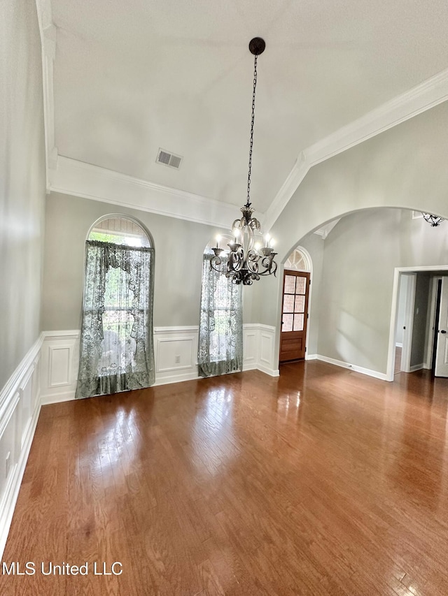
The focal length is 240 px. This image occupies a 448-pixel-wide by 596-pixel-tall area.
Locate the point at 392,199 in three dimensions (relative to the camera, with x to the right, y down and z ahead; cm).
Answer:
(194, -114, 280)

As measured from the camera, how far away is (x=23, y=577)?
50.5 inches

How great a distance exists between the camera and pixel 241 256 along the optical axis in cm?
258

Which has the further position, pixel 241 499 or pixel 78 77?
pixel 78 77

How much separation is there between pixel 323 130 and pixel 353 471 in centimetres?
392

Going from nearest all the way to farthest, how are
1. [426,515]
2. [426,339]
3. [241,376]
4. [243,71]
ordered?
1. [426,515]
2. [243,71]
3. [241,376]
4. [426,339]

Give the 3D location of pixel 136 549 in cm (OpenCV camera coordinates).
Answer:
(-52, 150, 145)

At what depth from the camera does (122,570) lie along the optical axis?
4.40 ft

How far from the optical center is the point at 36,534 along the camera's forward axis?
1.50 metres

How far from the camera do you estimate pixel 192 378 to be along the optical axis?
4.25 metres

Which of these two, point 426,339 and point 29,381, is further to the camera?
point 426,339

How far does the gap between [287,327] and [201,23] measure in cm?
492

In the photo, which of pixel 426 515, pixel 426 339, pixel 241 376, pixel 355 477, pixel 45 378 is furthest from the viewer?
pixel 426 339

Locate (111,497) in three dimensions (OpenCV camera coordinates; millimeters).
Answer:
(-838, 1488, 1811)

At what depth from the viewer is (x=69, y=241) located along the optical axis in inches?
127

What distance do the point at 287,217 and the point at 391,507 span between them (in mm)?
3951

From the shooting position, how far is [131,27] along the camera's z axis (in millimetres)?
2088

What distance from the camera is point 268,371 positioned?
4.75 metres

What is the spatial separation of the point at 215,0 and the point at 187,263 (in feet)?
9.38

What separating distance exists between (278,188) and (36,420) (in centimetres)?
475

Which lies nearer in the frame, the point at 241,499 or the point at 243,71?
the point at 241,499

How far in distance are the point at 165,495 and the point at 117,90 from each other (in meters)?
3.84

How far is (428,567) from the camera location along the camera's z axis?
1.41m
